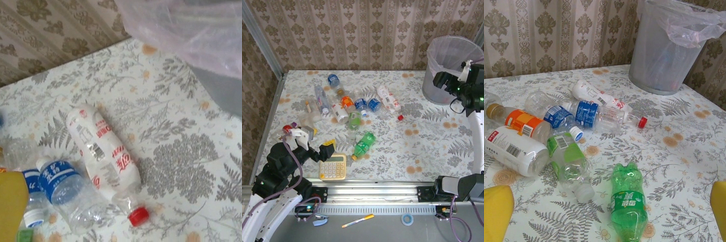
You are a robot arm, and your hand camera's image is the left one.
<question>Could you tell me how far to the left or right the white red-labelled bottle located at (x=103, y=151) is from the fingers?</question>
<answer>Left: 3.3 in</answer>
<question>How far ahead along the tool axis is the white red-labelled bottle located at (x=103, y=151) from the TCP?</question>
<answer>11.4 in</answer>
